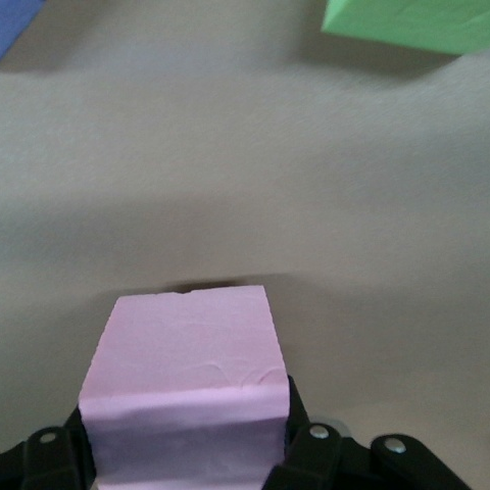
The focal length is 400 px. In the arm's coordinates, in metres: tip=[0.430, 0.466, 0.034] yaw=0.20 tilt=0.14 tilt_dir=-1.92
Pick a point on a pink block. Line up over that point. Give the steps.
Pink block: pixel (185, 392)
Where the gripper would land: (195, 390)
Offset right in the picture ≈ 0.004 m
Offset up in the picture ≈ 0.030 m
Picture right, in the arm's axes = (cos(yaw), sin(yaw)) = (cos(0.20), sin(0.20)) = (0.980, 0.199)
Picture up, in the arm's axes = (-sin(yaw), cos(yaw)) = (-0.199, 0.980)
Move = offset right × picture right + offset up × picture up = 0.004 × (0.980, 0.199) + 0.030 × (-0.199, 0.980) = (-0.002, 0.030) m
New position = tip + move = (0.430, 0.466) + (-0.002, 0.030) = (0.428, 0.496) m
Distance to move = √((-0.002)² + 0.030²) = 0.030 m
Lined up already (within 0.02 m)? 0.030 ≥ 0.02, so no
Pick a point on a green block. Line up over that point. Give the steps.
Green block: pixel (446, 26)
Where the gripper would land: (195, 390)
Offset right in the picture ≈ 0.089 m
Offset up in the picture ≈ 0.137 m
Picture right, in the arm's axes = (cos(yaw), sin(yaw)) = (cos(0.20), sin(0.20)) = (0.980, 0.199)
Picture up, in the arm's axes = (-sin(yaw), cos(yaw)) = (-0.199, 0.980)
Move = offset right × picture right + offset up × picture up = 0.089 × (0.980, 0.199) + 0.137 × (-0.199, 0.980) = (0.060, 0.152) m
New position = tip + move = (0.430, 0.466) + (0.060, 0.152) = (0.490, 0.618) m
Distance to move = √(0.060² + 0.152²) = 0.163 m
Lined up already (within 0.02 m)? 0.163 ≥ 0.02, so no
